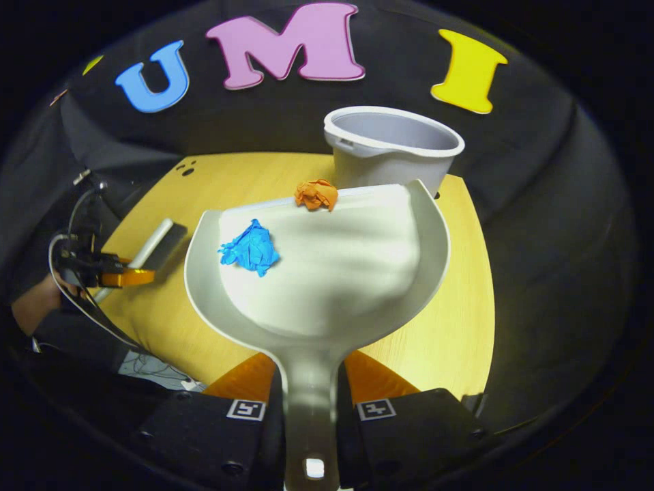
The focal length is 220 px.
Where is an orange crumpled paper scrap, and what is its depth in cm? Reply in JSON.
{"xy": [316, 194], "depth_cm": 16.8}
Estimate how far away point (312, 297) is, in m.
0.145
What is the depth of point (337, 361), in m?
0.098
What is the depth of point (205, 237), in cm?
16.8
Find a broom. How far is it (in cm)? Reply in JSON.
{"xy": [155, 248], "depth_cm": 25.5}
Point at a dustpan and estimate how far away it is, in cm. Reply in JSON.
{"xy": [342, 273], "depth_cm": 15.0}
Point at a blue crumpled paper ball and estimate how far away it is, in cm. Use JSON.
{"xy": [249, 249], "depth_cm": 16.7}
